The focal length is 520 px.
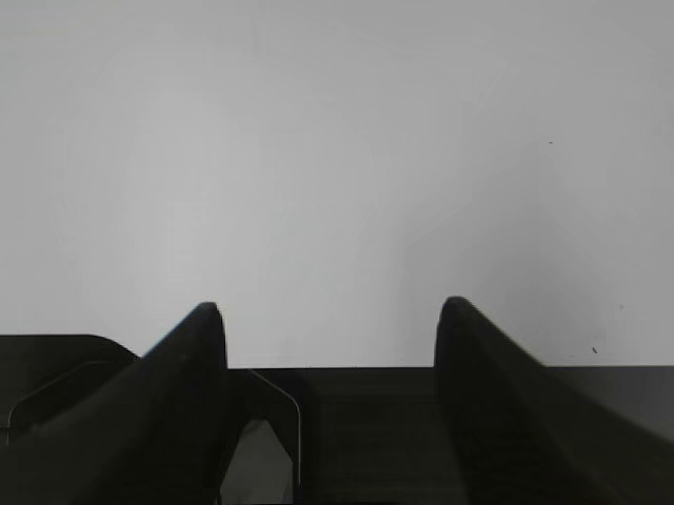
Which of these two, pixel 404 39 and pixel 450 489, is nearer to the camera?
pixel 404 39

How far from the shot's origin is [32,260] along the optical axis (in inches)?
13.74

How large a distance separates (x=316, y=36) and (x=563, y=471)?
1.123 ft

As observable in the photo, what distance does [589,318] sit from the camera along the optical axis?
0.351 meters

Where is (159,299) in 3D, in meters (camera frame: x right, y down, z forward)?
(-0.121, 0.044, 0.348)

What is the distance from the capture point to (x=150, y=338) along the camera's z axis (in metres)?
0.347

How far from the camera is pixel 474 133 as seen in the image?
356 millimetres

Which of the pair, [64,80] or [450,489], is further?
[450,489]

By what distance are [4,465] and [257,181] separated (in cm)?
29.7

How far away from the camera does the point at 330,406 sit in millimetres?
957

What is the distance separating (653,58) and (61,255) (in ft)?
1.397

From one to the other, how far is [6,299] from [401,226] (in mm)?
269

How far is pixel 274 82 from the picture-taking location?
0.357m

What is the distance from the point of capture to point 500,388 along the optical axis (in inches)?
3.30

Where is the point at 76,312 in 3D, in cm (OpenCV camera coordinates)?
(-17.5, 5.3, 34.7)

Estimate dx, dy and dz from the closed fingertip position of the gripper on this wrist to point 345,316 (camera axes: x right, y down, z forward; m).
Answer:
(0.006, 0.031, 0.228)

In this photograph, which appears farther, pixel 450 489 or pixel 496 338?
pixel 450 489

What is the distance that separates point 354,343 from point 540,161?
178 millimetres

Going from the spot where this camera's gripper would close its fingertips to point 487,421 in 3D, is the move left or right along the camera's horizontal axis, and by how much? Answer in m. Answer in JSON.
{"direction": "right", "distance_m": 0.027}

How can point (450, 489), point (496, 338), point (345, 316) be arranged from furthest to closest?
point (450, 489) → point (345, 316) → point (496, 338)

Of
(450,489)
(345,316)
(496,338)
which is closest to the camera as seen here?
(496,338)

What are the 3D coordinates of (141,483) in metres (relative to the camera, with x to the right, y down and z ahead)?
(-0.027, 0.034, 0.071)

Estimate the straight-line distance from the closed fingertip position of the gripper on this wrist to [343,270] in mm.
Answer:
229

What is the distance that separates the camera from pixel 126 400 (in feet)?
0.261

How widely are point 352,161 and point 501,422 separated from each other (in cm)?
28.4

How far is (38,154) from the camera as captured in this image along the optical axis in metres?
0.353

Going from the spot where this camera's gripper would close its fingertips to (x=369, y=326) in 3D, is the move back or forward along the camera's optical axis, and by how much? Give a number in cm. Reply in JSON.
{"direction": "forward", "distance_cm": 22.8}
